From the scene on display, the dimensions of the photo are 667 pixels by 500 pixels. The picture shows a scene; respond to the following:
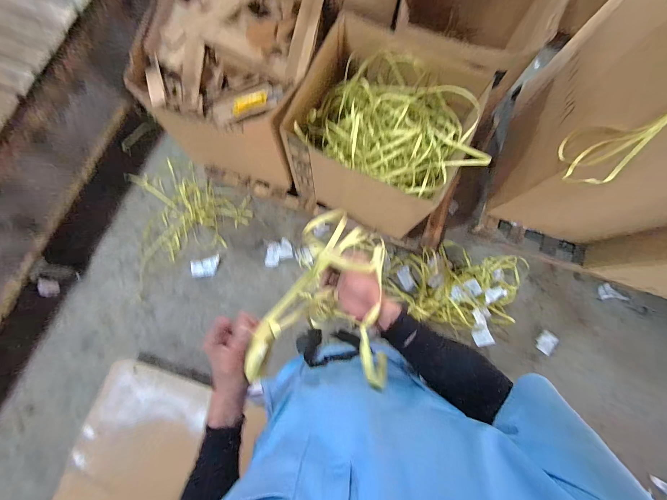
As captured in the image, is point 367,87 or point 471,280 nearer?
point 367,87

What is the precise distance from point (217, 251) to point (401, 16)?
136.6cm

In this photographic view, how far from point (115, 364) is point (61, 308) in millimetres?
543

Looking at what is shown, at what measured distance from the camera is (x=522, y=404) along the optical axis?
1.027 ft

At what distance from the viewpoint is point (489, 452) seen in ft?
0.810

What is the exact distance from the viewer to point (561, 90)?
1.111 meters

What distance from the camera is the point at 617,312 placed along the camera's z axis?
1.534 m

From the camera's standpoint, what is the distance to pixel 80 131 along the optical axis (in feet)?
4.266

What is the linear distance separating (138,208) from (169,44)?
3.073 feet

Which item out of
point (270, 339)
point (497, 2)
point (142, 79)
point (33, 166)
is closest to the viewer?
point (270, 339)

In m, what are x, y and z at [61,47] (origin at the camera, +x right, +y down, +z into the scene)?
(-1.061, -0.791, 1.095)

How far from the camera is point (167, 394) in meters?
1.323

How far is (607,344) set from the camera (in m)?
1.528

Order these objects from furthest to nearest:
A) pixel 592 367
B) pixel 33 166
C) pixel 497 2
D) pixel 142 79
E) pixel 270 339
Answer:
1. pixel 592 367
2. pixel 497 2
3. pixel 33 166
4. pixel 142 79
5. pixel 270 339

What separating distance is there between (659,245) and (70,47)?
276.5 centimetres

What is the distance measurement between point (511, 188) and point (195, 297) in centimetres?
173.4

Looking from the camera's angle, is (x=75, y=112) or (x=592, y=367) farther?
(x=592, y=367)

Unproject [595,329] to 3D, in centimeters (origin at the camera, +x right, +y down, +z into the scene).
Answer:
(144.0, 44.0, 154.5)

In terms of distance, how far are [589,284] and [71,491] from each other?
2714mm

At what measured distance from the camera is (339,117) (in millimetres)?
1247

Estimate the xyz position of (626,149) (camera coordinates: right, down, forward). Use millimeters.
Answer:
(841, -289, 805)

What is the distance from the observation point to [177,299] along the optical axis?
1528 millimetres

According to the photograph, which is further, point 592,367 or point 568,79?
point 592,367
